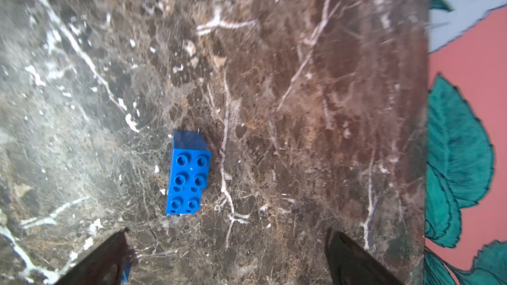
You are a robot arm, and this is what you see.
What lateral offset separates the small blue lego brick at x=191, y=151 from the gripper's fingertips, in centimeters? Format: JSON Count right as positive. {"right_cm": -3.1}
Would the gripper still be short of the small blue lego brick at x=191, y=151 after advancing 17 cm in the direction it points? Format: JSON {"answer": false}
